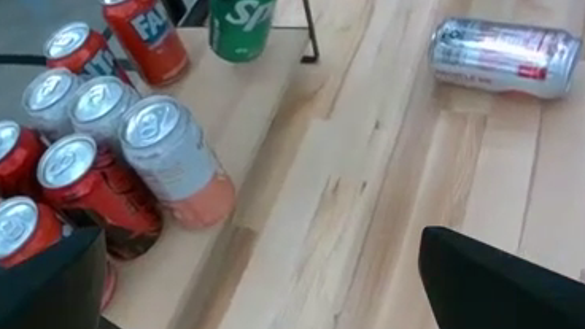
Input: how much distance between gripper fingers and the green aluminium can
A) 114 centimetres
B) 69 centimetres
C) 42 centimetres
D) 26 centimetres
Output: C
